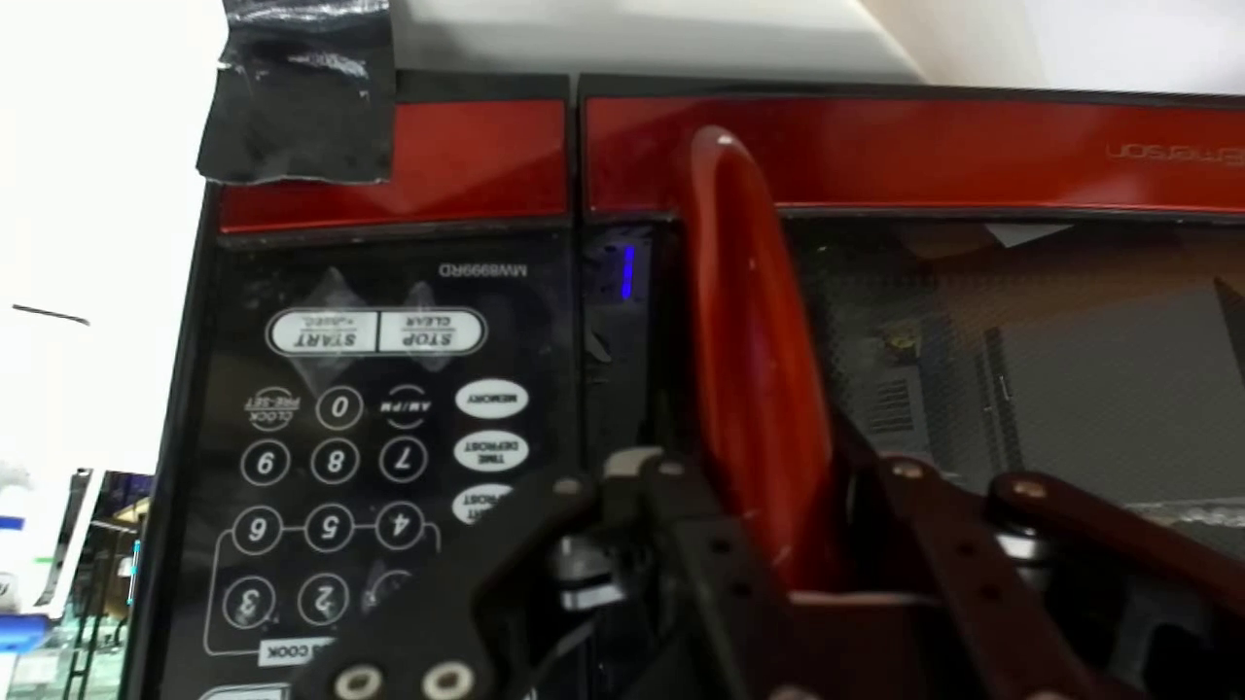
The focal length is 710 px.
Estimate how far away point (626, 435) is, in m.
0.18
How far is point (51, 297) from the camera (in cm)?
40.6
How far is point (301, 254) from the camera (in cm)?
18.8
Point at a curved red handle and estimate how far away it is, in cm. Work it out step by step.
Location: (759, 377)
Edges: (695, 369), (813, 350)
Span in pixels = √((813 − 695)² + (369 − 350)²) = 120 px
Actual span ≈ 2.5 cm
Distance from the camera = focal length × actual span ÷ span in pixels = 710 × 2.5 ÷ 120 = 14.8 cm
